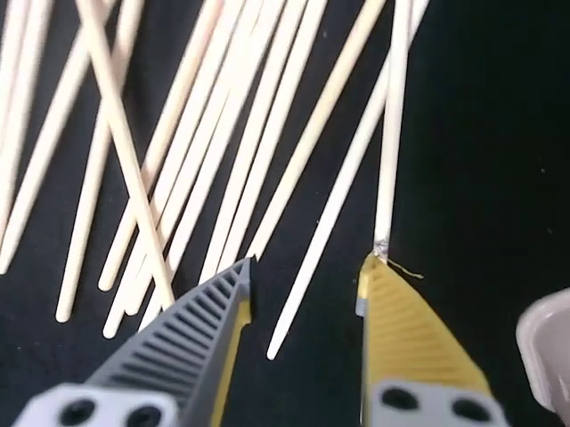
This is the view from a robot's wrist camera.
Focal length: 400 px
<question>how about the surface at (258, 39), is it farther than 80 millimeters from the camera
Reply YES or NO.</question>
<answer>YES</answer>
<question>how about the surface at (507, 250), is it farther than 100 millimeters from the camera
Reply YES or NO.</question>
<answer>YES</answer>
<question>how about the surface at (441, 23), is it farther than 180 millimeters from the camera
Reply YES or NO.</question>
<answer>NO</answer>
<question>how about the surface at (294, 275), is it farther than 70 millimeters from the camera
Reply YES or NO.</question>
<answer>YES</answer>
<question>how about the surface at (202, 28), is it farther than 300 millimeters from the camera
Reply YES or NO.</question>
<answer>NO</answer>
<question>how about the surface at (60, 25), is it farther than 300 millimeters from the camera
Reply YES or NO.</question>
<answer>NO</answer>
